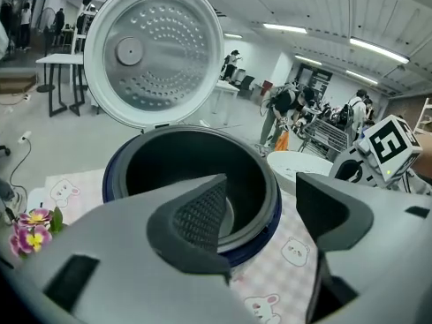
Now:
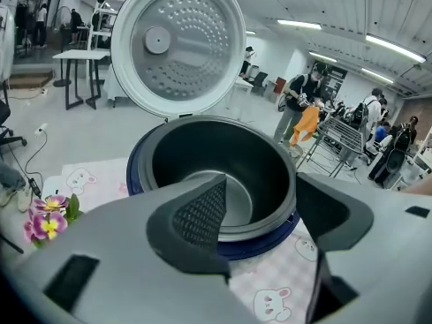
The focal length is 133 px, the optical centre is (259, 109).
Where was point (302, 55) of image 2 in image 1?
[288, 58]
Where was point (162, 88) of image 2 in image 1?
[137, 99]
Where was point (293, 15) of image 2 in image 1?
[279, 19]
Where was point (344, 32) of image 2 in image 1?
[328, 35]
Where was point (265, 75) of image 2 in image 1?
[252, 78]
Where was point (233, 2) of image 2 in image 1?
[209, 9]
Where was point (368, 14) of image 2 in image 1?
[353, 18]
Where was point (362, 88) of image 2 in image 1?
[347, 90]
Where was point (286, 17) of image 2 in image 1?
[272, 21]
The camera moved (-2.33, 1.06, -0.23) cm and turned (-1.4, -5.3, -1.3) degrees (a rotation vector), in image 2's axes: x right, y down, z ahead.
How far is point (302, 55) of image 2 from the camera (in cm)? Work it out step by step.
In image 1: (288, 58)
Lens distortion: too large to triangulate
Depth ≈ 463.9 cm
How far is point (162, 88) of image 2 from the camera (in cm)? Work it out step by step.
In image 1: (137, 99)
Lens distortion: too large to triangulate
Depth ≈ 20.8 cm
